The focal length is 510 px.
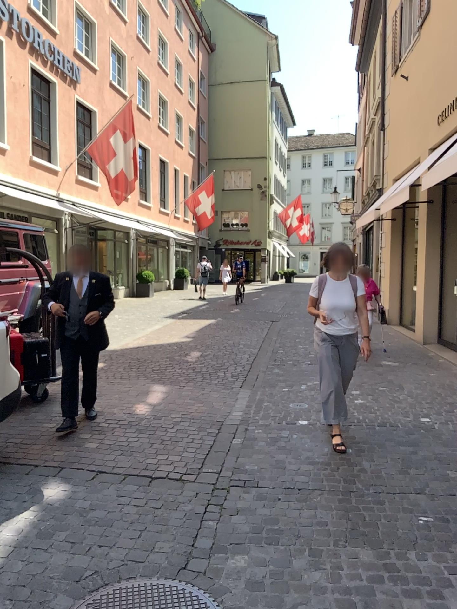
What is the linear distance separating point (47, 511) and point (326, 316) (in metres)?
2.61

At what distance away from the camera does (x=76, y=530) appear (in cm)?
290

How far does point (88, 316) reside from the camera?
462 centimetres

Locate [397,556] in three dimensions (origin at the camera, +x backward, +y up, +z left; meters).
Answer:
(-2.66, -1.33, -0.88)

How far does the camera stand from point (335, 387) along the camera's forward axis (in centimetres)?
448

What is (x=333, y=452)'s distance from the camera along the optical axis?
4.11 metres

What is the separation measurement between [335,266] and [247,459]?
176 centimetres

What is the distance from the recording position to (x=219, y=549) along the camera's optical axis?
9.06ft

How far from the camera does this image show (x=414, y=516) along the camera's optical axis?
3.07 meters

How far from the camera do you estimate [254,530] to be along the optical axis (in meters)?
2.95

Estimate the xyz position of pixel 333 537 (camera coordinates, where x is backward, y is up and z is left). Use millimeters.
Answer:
(-2854, -1317, -581)

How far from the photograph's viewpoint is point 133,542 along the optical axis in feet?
9.18

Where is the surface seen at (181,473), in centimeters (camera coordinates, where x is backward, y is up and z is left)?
(-371, -124, 35)

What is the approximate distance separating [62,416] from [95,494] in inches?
56.6

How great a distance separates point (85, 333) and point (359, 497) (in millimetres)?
2722

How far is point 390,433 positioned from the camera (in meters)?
4.50
